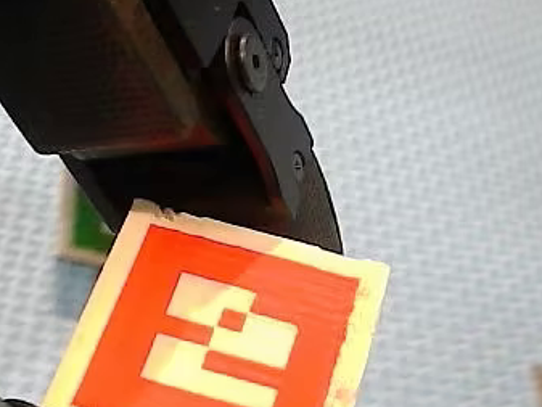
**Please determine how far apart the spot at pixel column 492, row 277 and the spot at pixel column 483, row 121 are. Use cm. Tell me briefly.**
About 6.5 centimetres apart.

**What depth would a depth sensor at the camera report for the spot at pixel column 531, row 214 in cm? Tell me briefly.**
Maybe 25.8 centimetres.

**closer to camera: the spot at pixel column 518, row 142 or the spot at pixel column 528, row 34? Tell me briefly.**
The spot at pixel column 518, row 142, it seems.

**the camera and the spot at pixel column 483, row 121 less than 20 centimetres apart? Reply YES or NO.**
NO.

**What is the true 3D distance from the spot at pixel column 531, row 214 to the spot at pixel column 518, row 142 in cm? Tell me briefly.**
3.2 centimetres or so.

